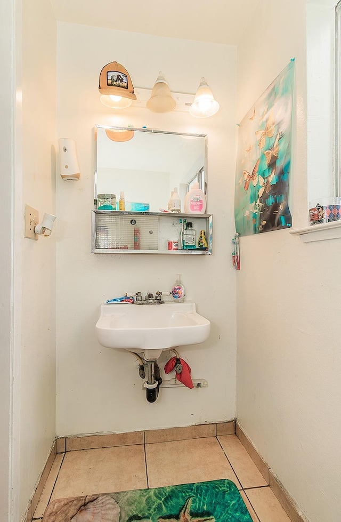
Edge to edge, how wide is the baseball cap on light fixture located at (115, 86)?
Roughly 0.5 ft.

How long is the white wall-mounted dispenser located at (68, 160) from one end to the other?
It's about 0.6 ft long.

Looking at the picture, what's the actual width of the mirror frame?
Just about 1.9 ft.

The mirror frame — depth?
The camera is 5.6 ft from the mirror frame.

Is the white wall-mounted dispenser located at (68, 160) more than 0.6 ft wide, edge to edge?
no

What is the true length of the electrical outlet plate located at (31, 222), not its size in pixels?
close to 0.4 ft

Compare the depth of the metal shelf under mirror and the electrical outlet plate located at (31, 222); which is closer to the camera?
I'd say the electrical outlet plate.

